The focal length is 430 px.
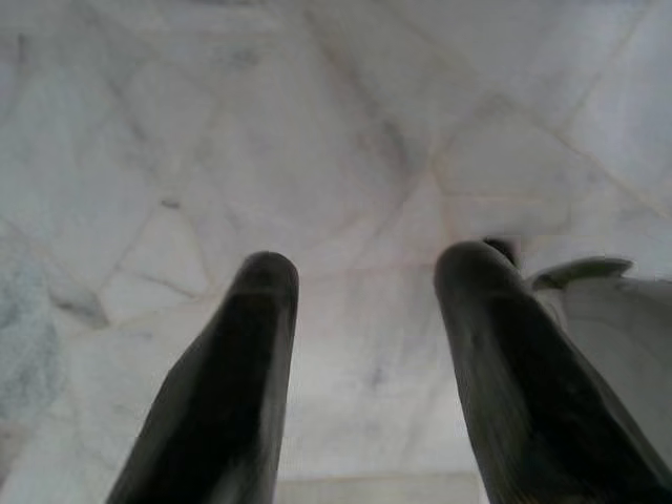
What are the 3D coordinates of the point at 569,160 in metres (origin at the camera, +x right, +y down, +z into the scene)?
(0.329, -0.132, 0.608)

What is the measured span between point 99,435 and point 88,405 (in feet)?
0.185

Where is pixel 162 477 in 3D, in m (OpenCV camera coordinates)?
(-0.041, 0.052, 0.098)

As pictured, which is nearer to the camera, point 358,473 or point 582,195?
point 582,195

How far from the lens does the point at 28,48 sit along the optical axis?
825 mm

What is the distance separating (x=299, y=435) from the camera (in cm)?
69.1

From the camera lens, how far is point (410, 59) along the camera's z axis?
62.8cm

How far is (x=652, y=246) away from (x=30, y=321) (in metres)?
1.016

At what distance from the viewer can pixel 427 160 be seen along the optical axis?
2.075 feet

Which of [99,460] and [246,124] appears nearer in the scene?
[246,124]

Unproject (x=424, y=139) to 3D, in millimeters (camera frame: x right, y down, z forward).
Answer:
(126, -167, 631)

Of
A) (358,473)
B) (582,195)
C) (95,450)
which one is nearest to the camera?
(582,195)

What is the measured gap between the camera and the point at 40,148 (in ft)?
2.593

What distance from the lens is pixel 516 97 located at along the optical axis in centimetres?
61.2

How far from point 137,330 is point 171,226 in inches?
7.46

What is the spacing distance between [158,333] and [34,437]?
0.330 m

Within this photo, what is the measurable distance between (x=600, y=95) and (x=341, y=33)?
38.2 cm

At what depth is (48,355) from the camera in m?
0.758

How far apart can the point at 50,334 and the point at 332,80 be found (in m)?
0.654

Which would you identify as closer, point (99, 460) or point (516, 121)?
point (516, 121)

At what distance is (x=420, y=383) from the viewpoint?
65.7 cm

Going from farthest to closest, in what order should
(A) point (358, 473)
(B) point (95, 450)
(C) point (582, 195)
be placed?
(B) point (95, 450)
(A) point (358, 473)
(C) point (582, 195)

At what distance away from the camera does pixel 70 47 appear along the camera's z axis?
796 mm
